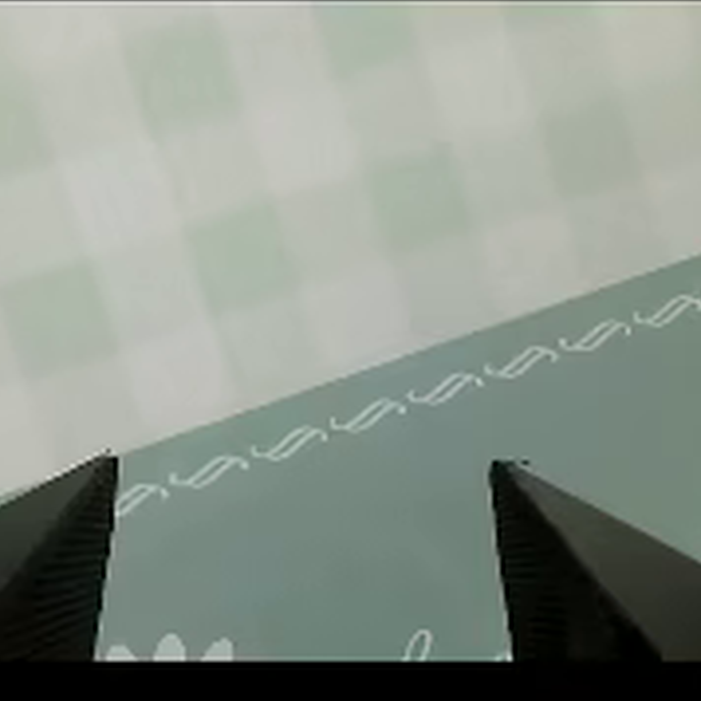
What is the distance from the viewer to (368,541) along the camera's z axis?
0.395 meters

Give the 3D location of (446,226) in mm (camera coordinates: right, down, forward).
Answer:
(40, -52, 397)

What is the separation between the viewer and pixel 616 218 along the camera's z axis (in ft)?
1.343

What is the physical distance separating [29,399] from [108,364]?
34 millimetres

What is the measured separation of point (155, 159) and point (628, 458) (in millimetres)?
236

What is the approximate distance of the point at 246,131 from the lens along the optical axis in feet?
1.253

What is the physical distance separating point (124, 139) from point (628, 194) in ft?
0.699

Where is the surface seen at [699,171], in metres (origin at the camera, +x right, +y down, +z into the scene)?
(0.151, -0.078, 0.415)

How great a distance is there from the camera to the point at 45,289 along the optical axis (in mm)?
371

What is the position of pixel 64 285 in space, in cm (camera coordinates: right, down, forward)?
(-11.3, -2.6, 37.2)

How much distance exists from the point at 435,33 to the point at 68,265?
7.00 inches

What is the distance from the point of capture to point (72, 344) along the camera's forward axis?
37.3 centimetres

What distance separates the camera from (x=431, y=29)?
0.393 m

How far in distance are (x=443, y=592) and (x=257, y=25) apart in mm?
247

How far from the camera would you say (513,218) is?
40.2cm

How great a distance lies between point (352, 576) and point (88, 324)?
0.149 m

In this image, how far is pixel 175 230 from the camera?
1.242ft

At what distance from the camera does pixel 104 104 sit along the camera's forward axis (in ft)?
1.222
